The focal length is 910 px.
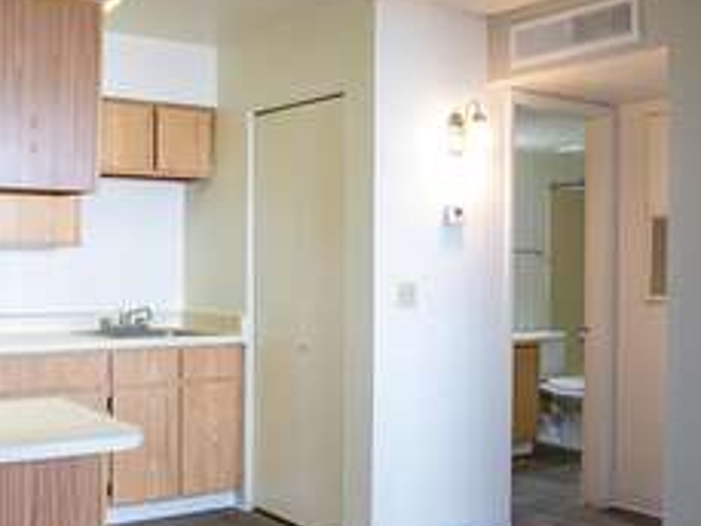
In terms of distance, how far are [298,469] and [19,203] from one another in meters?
1.92

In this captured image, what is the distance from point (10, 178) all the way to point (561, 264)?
542cm

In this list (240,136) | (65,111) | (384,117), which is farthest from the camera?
(240,136)

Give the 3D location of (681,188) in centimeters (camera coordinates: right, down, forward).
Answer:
(126, -29, 382)

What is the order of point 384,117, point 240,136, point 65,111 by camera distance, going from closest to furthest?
1. point 65,111
2. point 384,117
3. point 240,136

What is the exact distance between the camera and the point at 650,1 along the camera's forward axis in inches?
153

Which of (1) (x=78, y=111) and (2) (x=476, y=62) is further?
(2) (x=476, y=62)

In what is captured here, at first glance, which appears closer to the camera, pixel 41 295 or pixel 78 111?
pixel 78 111

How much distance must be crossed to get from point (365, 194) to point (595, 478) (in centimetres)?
222

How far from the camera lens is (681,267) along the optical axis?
3.82 m

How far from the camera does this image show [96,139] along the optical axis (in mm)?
2985

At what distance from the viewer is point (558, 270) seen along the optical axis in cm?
755

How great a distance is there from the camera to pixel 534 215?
305 inches

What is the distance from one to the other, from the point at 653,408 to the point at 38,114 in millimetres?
3559

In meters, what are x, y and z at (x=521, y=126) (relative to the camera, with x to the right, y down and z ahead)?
(1.06, -0.88, 6.16)

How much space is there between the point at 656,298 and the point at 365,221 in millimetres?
1790

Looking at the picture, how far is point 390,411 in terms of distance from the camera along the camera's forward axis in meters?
4.09

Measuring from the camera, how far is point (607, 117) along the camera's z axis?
515cm

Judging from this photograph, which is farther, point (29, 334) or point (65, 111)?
point (29, 334)

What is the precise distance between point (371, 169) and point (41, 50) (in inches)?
64.2

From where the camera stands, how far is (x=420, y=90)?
13.9 feet

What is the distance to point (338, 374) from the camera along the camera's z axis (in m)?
4.26

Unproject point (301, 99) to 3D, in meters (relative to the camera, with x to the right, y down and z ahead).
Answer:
(-0.26, -0.80, 4.47)
